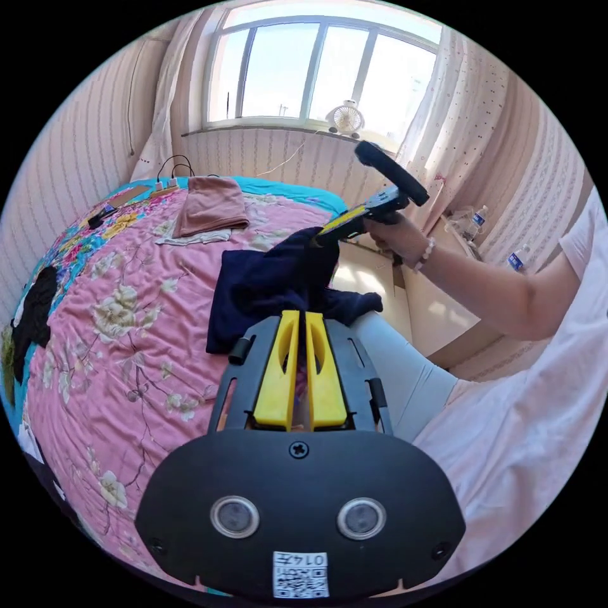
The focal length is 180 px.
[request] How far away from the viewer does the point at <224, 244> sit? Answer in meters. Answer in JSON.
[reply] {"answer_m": 0.455}
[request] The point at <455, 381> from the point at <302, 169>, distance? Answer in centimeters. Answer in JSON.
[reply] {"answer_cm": 154.1}
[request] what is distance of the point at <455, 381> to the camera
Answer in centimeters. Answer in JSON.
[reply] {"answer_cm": 21.9}
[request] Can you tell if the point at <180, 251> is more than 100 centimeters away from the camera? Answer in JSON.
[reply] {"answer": false}
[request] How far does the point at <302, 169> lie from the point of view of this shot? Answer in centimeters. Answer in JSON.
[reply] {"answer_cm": 113.2}
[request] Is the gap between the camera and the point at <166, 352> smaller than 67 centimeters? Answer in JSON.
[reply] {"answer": true}
